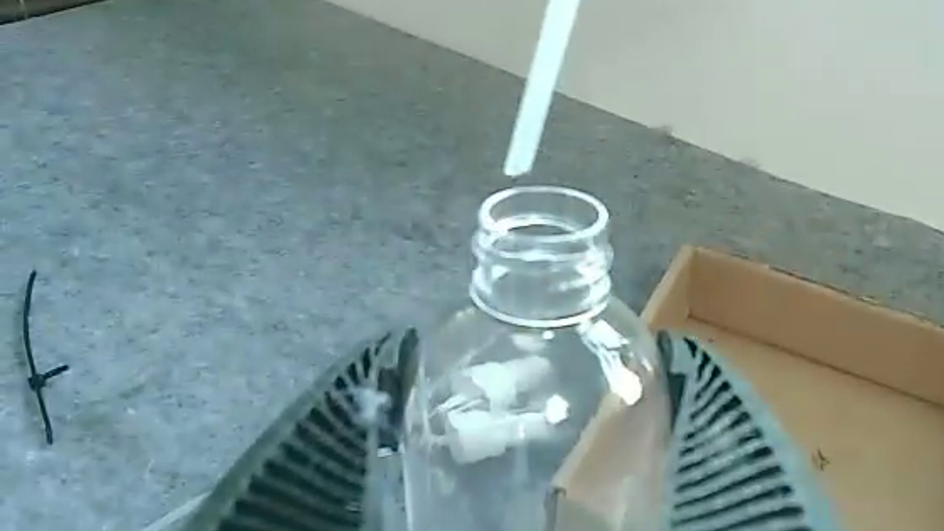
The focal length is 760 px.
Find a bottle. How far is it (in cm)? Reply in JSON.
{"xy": [536, 408], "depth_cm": 10.3}
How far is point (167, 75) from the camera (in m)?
0.534
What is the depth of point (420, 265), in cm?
38.5
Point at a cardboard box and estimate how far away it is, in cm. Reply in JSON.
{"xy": [922, 422], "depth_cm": 32.7}
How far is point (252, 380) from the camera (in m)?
0.314
